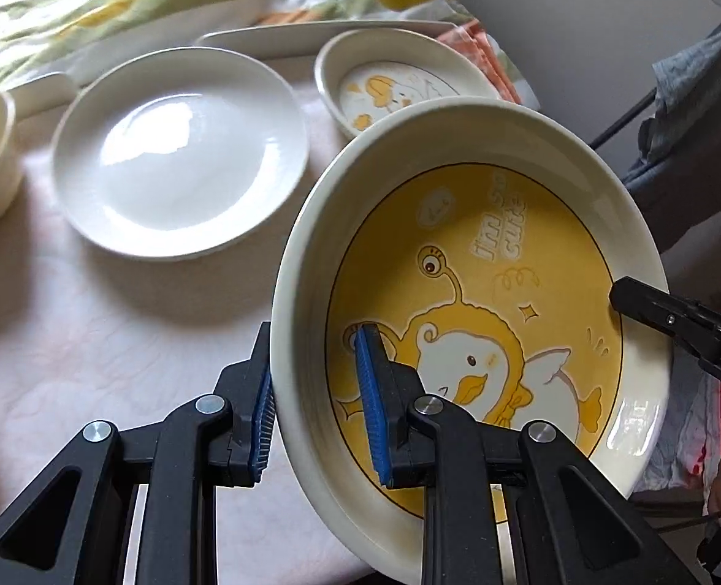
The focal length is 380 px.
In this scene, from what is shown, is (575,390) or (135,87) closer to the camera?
(575,390)

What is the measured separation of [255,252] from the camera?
23.0 cm

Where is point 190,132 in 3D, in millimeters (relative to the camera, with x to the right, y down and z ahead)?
(-124, -116, 239)

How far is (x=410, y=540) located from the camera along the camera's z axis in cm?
10.7

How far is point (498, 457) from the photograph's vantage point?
7.8 centimetres

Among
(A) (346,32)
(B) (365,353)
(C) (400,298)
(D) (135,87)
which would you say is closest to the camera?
(B) (365,353)

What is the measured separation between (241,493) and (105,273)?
0.156 meters

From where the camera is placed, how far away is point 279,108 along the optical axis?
0.252m

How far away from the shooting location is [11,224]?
17.9 centimetres

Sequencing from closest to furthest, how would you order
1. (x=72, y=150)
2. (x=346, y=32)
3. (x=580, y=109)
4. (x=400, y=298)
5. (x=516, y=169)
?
(x=400, y=298)
(x=516, y=169)
(x=72, y=150)
(x=346, y=32)
(x=580, y=109)

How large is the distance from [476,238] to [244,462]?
129mm

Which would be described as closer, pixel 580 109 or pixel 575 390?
pixel 575 390

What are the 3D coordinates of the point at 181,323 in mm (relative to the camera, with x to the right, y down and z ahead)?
(-104, 21, 204)

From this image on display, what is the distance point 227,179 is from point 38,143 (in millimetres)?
166

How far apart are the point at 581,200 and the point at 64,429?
32.0 centimetres

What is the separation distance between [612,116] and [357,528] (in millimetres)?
876

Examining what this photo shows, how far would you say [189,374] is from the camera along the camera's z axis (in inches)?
7.78

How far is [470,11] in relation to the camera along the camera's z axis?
81.1cm

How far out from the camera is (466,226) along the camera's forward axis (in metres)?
0.158

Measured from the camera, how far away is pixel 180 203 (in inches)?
8.81

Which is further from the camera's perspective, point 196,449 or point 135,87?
point 135,87

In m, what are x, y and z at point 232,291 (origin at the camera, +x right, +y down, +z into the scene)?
(-0.077, 0.001, 0.219)

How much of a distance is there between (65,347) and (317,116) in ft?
0.822
